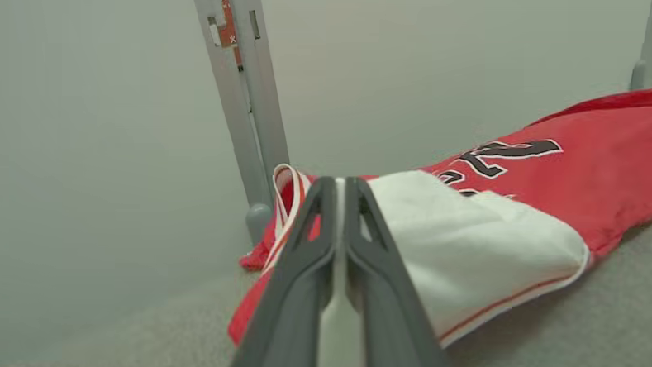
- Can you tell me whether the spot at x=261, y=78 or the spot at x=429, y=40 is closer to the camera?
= spot at x=261, y=78
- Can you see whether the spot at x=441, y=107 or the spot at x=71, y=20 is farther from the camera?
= spot at x=441, y=107
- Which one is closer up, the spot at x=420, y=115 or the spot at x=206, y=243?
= spot at x=206, y=243
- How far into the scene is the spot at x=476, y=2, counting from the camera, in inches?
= 26.0
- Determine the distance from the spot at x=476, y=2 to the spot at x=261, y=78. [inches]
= 15.6
